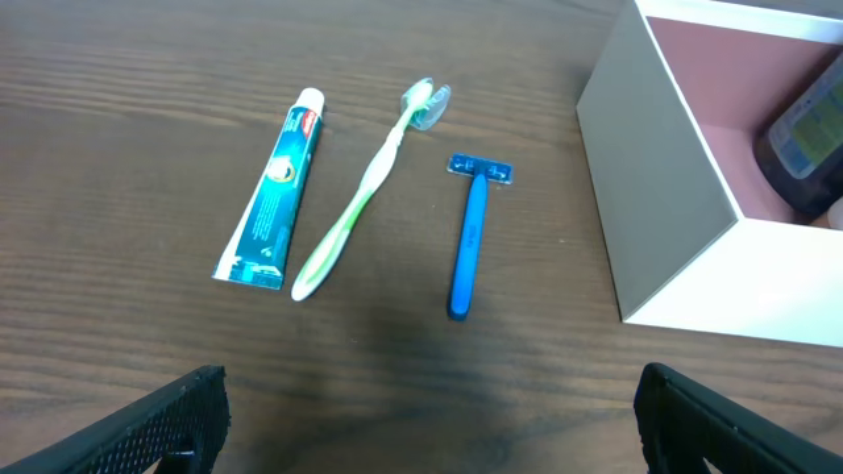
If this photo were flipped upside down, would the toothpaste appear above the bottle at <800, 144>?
yes
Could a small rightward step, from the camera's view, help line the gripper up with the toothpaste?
no
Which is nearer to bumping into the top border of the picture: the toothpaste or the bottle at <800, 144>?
the bottle
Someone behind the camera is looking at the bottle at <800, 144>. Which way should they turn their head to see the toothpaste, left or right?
left
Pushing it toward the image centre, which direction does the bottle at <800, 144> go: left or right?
left
